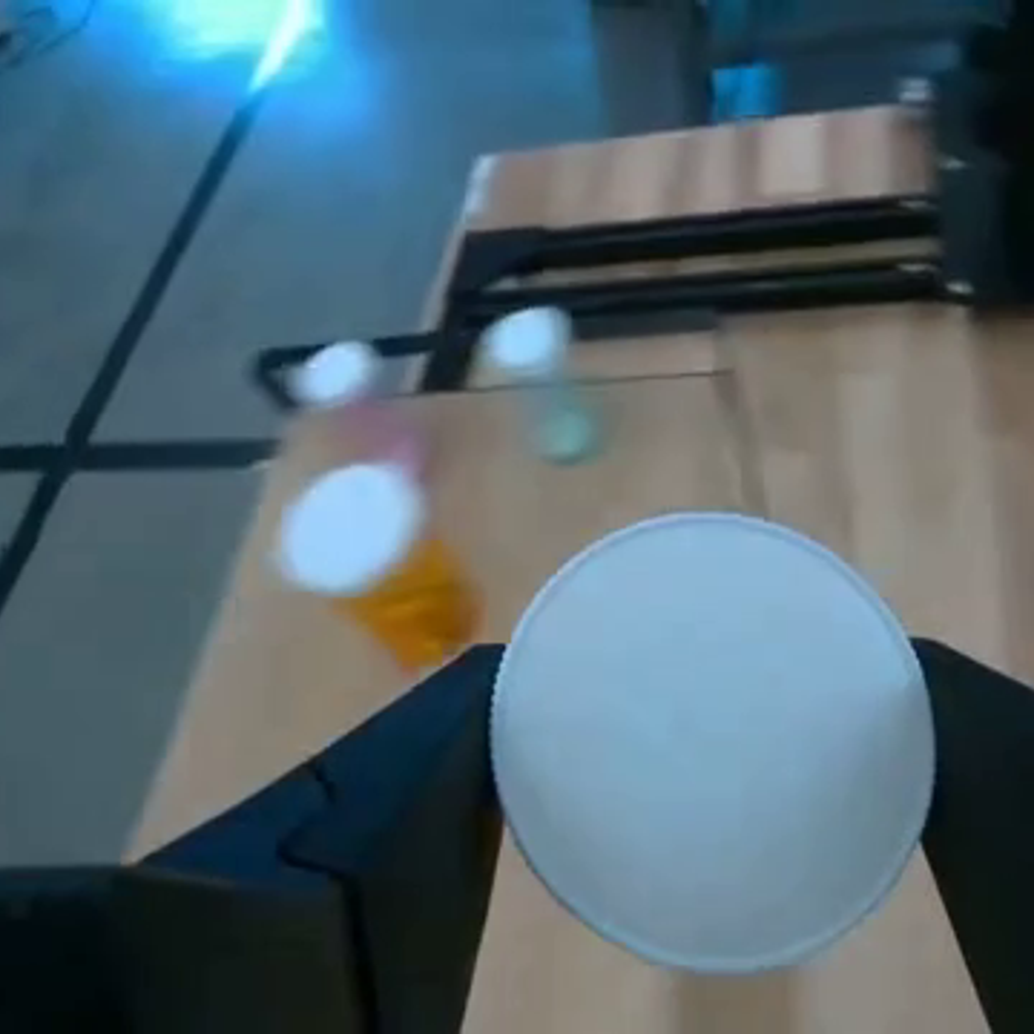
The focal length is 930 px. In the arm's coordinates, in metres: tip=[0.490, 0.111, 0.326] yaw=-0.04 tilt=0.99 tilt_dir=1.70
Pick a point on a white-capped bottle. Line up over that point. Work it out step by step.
White-capped bottle: at (716, 730)
Going straight down, the gripper lands at: (698, 688)
Offset right in the picture ≈ 0.003 m
Offset up in the picture ≈ -0.011 m
Picture right, in the arm's axes = (cos(yaw), sin(yaw)) = (cos(-0.04), sin(-0.04)) = (0.999, -0.040)
Picture up, in the arm's axes = (-sin(yaw), cos(yaw)) = (0.040, 0.999)
Move = offset right × picture right + offset up × picture up = 0.003 × (0.999, -0.040) + (-0.011) × (0.040, 0.999) = (0.003, -0.011) m
Goal = tip + move = (0.490, 0.111) + (0.003, -0.011) = (0.493, 0.100) m
Length of the move = √(0.003² + (-0.011)²) = 0.011 m
Lined up already (within 0.02 m)? 0.011 < 0.02, so yes
